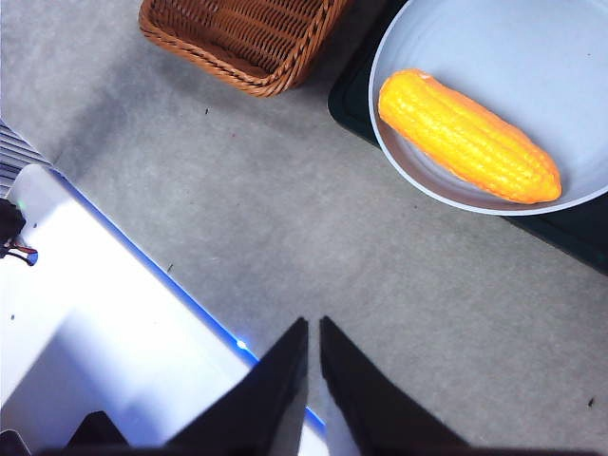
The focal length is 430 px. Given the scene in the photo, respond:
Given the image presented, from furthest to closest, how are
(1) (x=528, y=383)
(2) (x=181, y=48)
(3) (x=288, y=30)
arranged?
(3) (x=288, y=30) → (2) (x=181, y=48) → (1) (x=528, y=383)

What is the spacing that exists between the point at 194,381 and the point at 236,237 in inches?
5.10

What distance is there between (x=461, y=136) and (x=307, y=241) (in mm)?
147

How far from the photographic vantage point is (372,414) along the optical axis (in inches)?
2.84

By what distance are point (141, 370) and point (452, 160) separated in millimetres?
328

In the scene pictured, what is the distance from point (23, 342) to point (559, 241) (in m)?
0.52

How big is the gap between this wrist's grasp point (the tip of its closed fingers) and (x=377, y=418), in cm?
5.3

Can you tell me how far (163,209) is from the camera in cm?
42.8

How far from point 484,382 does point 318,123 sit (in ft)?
0.79

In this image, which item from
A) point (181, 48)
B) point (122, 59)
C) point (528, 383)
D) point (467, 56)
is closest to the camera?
point (528, 383)

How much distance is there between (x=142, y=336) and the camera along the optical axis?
40.5 centimetres

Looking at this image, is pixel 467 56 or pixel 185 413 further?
pixel 185 413

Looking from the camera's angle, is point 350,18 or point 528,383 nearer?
point 528,383

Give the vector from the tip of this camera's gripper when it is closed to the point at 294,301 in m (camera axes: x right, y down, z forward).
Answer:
(-0.015, 0.032, 0.230)

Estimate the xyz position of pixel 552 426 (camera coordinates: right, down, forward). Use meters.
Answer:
(0.151, 0.125, 0.268)

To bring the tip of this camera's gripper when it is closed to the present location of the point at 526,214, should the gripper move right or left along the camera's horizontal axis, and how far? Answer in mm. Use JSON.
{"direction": "right", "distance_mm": 133}

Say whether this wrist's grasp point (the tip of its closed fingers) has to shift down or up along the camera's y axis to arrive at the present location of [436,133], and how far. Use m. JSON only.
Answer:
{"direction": "up", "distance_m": 0.091}

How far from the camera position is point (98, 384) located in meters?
0.41

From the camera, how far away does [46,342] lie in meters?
0.45

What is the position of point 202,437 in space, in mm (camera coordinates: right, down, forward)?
(-17, 33, 67)

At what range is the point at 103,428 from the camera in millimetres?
393

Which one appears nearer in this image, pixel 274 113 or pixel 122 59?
pixel 274 113

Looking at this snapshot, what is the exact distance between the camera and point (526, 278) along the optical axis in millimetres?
289

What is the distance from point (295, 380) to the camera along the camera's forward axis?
0.09m

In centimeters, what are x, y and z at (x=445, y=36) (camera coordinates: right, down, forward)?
(10.5, -14.9, 33.8)

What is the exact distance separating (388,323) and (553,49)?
22.9 centimetres

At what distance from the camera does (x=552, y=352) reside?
0.904 feet
